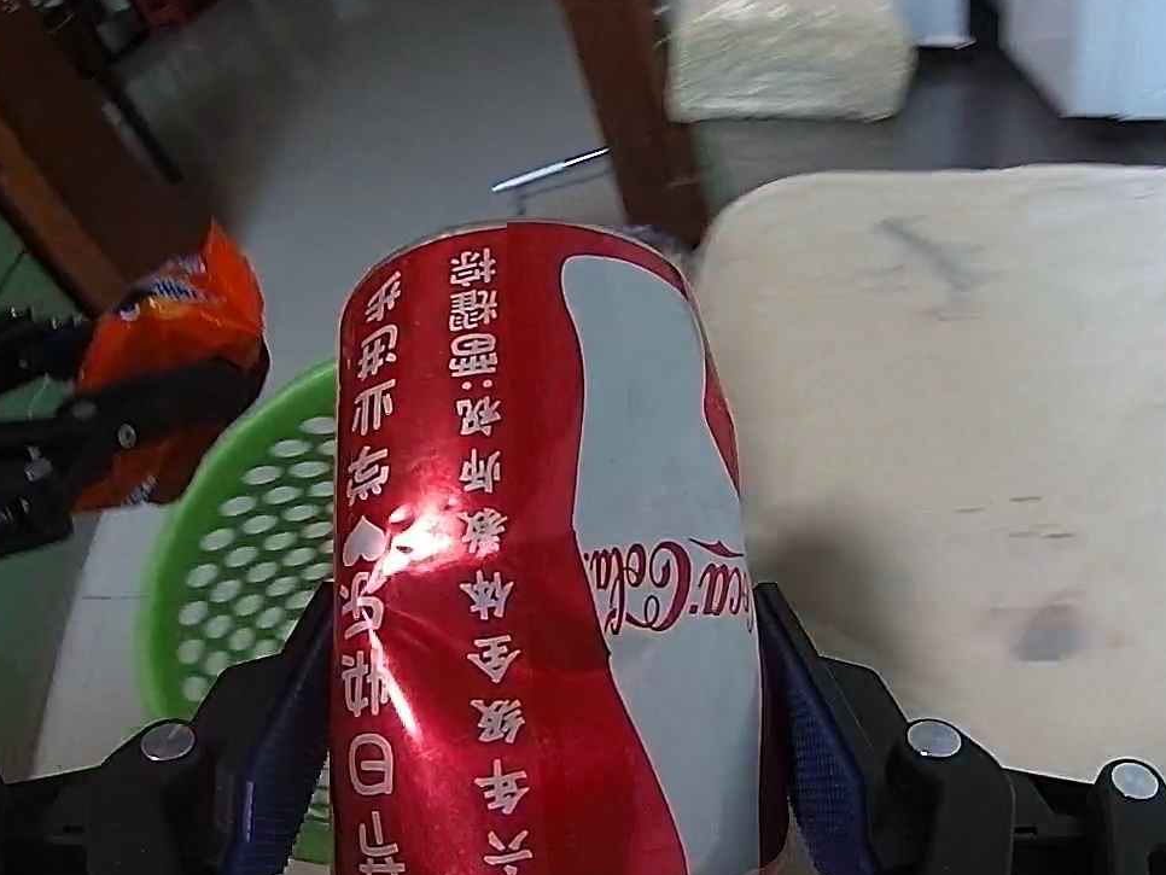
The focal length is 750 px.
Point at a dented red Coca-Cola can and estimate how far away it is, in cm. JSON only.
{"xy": [555, 771], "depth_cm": 8.0}
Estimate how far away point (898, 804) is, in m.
0.069
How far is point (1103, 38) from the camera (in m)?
0.226
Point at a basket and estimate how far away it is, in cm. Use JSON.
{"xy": [240, 559], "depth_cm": 41.1}
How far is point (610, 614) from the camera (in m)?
0.089
